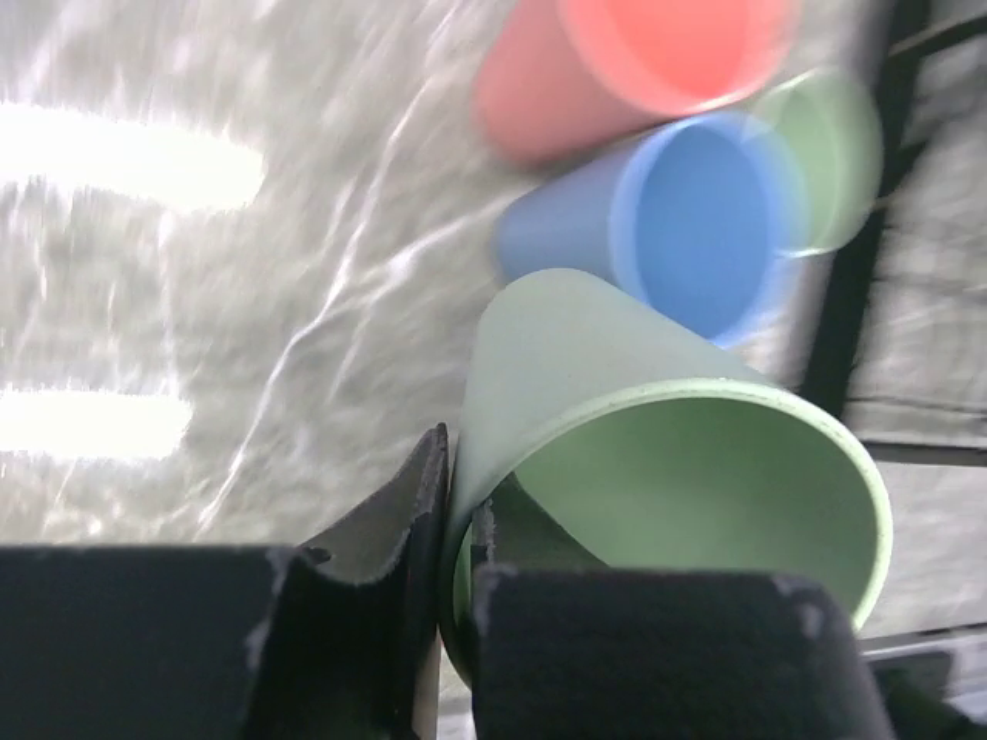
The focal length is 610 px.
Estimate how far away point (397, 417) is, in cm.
33.0
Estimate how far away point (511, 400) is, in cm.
11.4
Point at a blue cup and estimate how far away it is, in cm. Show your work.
Position in the image: (687, 216)
Opposite edges: (563, 176), (789, 247)
Apparent size = sqrt((789 - 563)^2 + (247 - 176)^2) = 237 px
Physical size: about 9.9 cm
Distance from the camera = focal length * physical size / apparent size = 610 * 9.9 / 237 = 25.5 cm
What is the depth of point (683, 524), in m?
0.160
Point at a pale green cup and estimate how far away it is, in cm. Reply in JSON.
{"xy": [666, 455], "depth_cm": 17.1}
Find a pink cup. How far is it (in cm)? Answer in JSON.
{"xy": [580, 73], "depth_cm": 21.2}
